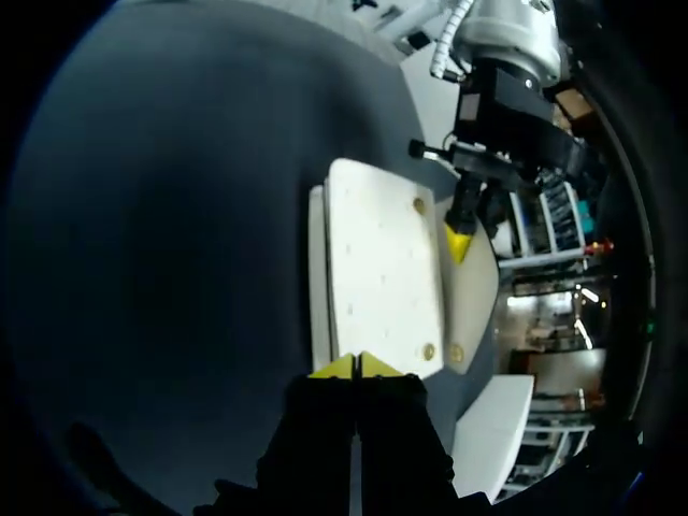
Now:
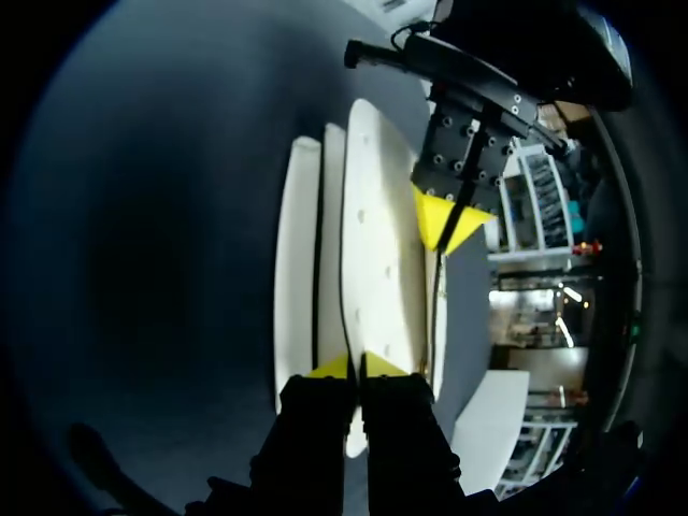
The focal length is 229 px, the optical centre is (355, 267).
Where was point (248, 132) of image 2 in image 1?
[257, 195]
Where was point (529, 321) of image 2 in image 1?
[547, 326]
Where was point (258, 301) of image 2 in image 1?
[273, 319]
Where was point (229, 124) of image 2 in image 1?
[242, 190]
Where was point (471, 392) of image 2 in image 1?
[475, 397]
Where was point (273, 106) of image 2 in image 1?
[274, 169]
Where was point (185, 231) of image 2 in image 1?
[220, 274]
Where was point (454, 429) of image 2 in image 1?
[454, 432]
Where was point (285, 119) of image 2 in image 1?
[284, 179]
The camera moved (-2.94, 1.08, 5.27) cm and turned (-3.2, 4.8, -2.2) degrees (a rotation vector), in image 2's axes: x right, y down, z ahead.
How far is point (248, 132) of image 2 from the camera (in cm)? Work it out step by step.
Match in image 1: (257, 195)
Lens distortion: too large to triangulate
Depth by eye: about 12.0 cm
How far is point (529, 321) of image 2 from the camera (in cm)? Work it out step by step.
Match in image 1: (547, 326)
Lens distortion: too large to triangulate
Depth by eye: about 284.5 cm
